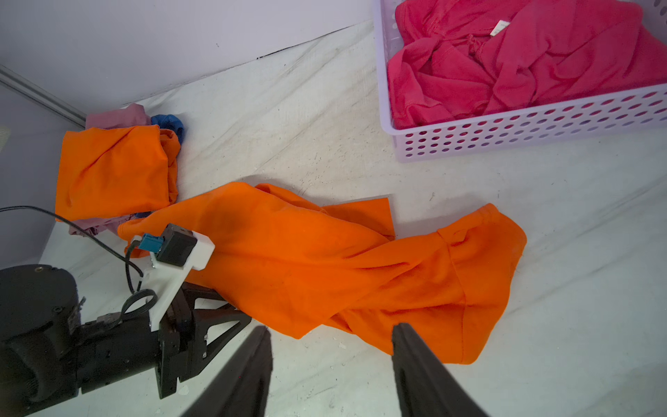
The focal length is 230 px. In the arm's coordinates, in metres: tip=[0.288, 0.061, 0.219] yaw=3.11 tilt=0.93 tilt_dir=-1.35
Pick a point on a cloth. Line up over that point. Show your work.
Cloth: at (309, 265)
Going straight down, the gripper lands at: (385, 325)
Offset right in the image ≈ -0.089 m
Offset up in the image ≈ 0.063 m
Image right, in the arm's axes = (cos(yaw), sin(yaw)) = (cos(3.11), sin(3.11)) = (-1.000, 0.032)
Image up, in the arm's axes = (-sin(yaw), cos(yaw)) = (-0.032, -1.000)
Move = offset right · image right + offset up · image up = -0.089 · (-1.000, 0.032) + 0.063 · (-0.032, -1.000) = (0.087, -0.066) m
Target = tip + move = (0.288, 0.061) + (0.087, -0.066) = (0.375, -0.005) m
Length of the move = √(0.087² + (-0.066)²) = 0.109 m
Already lined up (within 0.02 m)? 0.109 ≥ 0.02, so no
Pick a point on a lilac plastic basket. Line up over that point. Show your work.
Lilac plastic basket: at (603, 113)
Going straight down, the gripper lands at: (385, 325)
Offset right in the image ≈ 0.234 m
Offset up in the image ≈ 0.182 m
Image right, in the arm's axes = (cos(yaw), sin(yaw)) = (cos(3.11), sin(3.11)) = (-1.000, 0.032)
Image up, in the arm's axes = (-sin(yaw), cos(yaw)) = (-0.032, -1.000)
Move = offset right · image right + offset up · image up = 0.234 · (-1.000, 0.032) + 0.182 · (-0.032, -1.000) = (-0.240, -0.175) m
Target = tip + move = (0.288, 0.061) + (-0.240, -0.175) = (0.048, -0.114) m
Length of the move = √((-0.240)² + (-0.175)²) = 0.297 m
Already lined up (within 0.02 m)? 0.297 ≥ 0.02, so no
